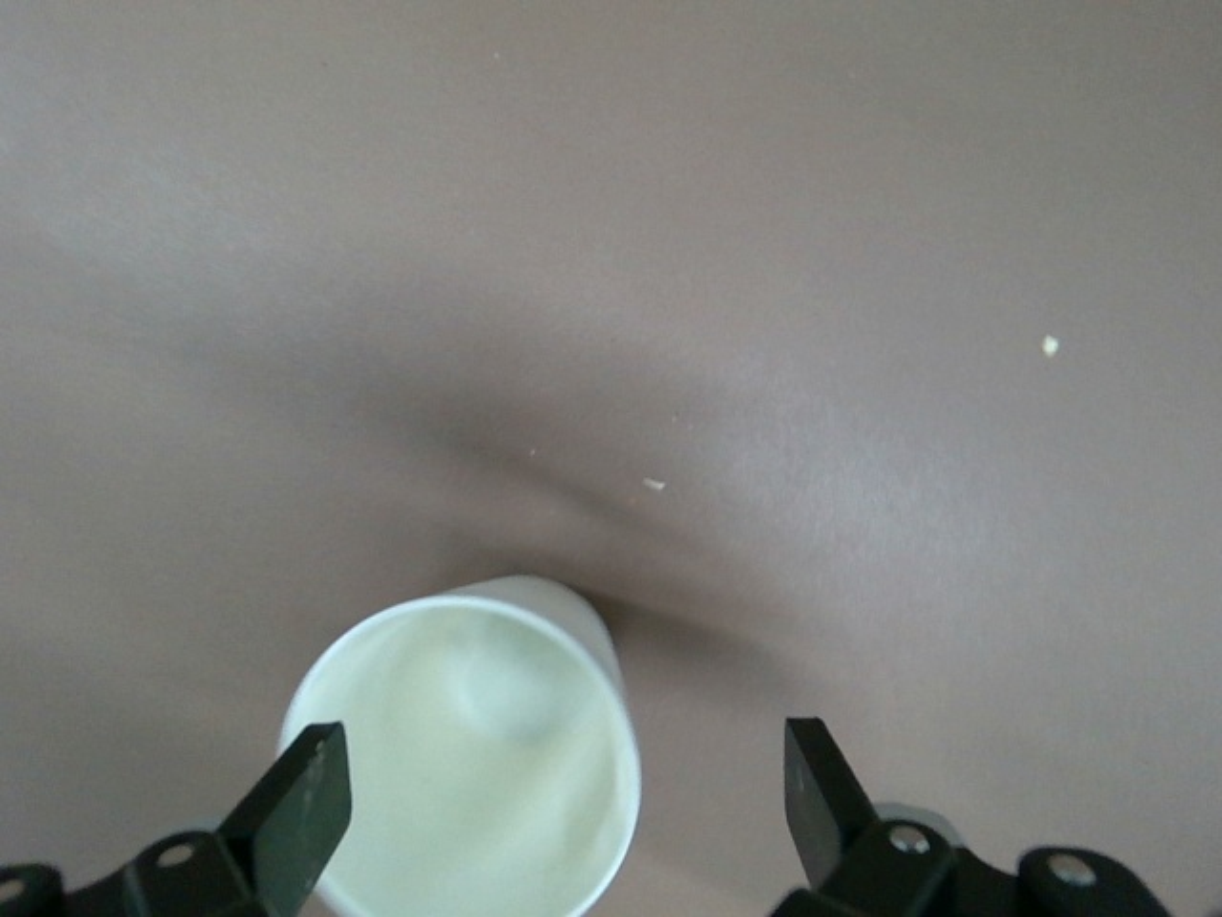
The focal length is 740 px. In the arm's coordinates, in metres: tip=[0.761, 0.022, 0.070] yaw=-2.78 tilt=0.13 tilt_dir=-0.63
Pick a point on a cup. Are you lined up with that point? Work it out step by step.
Cup: pixel (478, 696)
Going straight down, the gripper lands at: (594, 649)
Gap right in the image ≈ -0.036 m
Gap up in the image ≈ -0.014 m
Image right, in the arm's axes = (cos(yaw), sin(yaw)) = (cos(-2.78), sin(-2.78)) = (-0.935, -0.354)
Image up, in the arm's axes = (-sin(yaw), cos(yaw)) = (0.354, -0.935)
Move = gap right × image right + gap up × image up = -0.036 × (-0.935, -0.354) + (-0.014) × (0.354, -0.935) = (0.029, 0.026) m
Target = tip + move = (0.761, 0.022) + (0.029, 0.026) = (0.790, 0.048) m
Distance to move = √(0.029² + 0.026²) = 0.039 m
Lined up (within 0.02 m)? 0.039 ≥ 0.02, so no
